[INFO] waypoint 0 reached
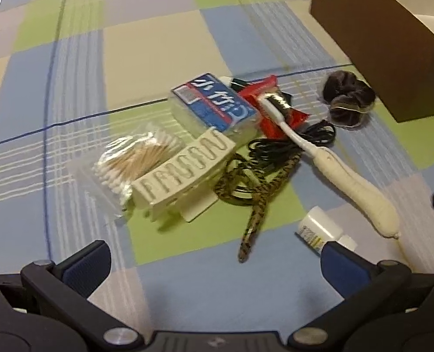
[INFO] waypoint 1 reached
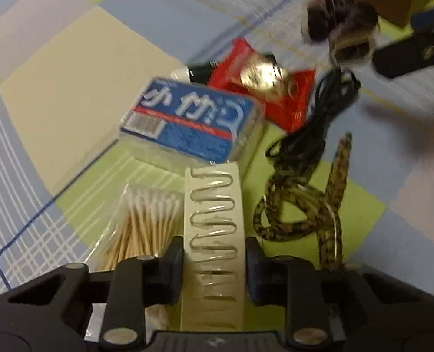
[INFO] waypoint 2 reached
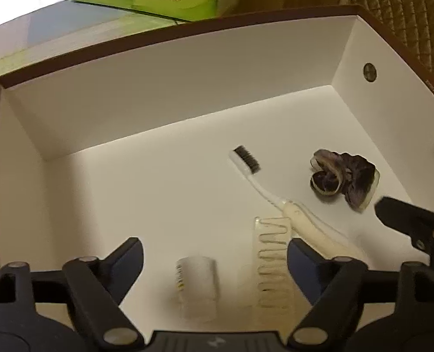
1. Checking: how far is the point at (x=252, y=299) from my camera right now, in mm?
It's roughly 243 millimetres from the lens.
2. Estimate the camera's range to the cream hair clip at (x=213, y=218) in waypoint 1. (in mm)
Somewhere near 146 millimetres.
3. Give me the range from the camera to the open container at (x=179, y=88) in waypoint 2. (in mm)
The open container at (x=179, y=88) in waypoint 2 sits about 283 millimetres away.
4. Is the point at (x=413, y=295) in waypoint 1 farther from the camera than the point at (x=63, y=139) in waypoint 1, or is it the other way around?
I'd go with the point at (x=63, y=139) in waypoint 1.
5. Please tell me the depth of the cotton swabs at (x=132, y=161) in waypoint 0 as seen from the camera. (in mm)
Roughly 269 millimetres from the viewpoint.
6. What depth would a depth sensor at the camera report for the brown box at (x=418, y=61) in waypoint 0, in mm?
It's 271 millimetres away.
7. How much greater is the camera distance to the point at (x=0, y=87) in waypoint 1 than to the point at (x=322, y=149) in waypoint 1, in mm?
It's 85 millimetres farther away.
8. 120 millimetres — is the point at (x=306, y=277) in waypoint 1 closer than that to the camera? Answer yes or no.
yes
